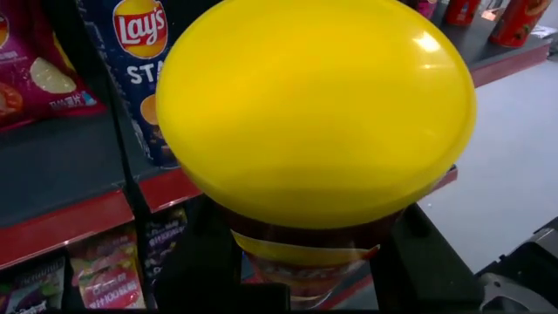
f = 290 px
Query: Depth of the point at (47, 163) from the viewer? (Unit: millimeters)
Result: about 346 millimeters
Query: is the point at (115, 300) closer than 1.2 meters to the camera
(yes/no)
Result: yes
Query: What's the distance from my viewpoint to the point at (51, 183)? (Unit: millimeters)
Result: about 322 millimeters
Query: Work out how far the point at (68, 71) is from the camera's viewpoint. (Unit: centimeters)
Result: about 43.3 centimeters
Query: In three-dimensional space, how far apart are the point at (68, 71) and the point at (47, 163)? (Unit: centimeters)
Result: about 16.8 centimeters
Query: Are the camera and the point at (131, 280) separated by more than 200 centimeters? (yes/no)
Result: no
